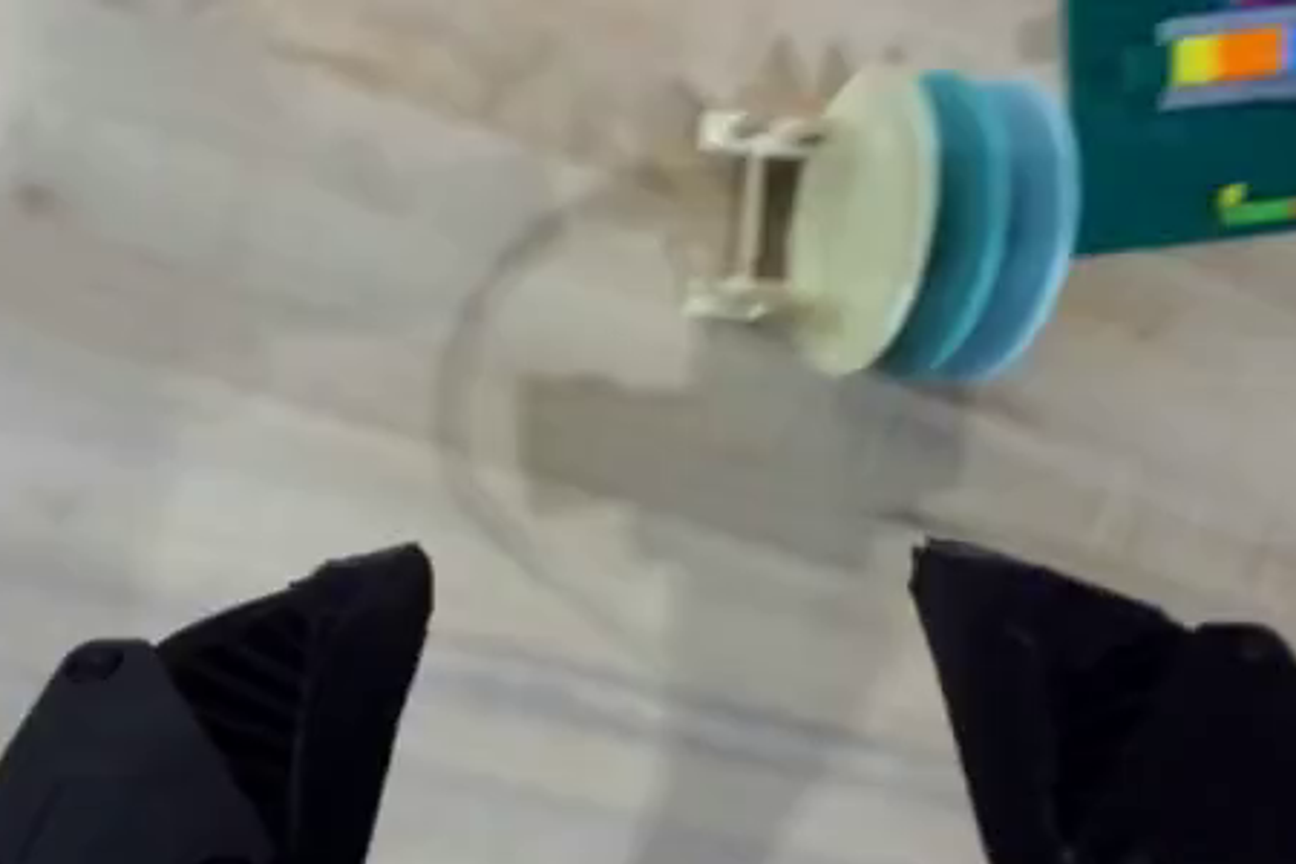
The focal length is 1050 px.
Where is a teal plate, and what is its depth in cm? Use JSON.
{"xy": [977, 168], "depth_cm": 35.1}
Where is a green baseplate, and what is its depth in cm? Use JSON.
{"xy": [1162, 156], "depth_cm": 46.4}
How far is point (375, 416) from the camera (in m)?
0.456
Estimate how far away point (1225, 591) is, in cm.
52.4
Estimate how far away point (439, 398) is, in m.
0.458
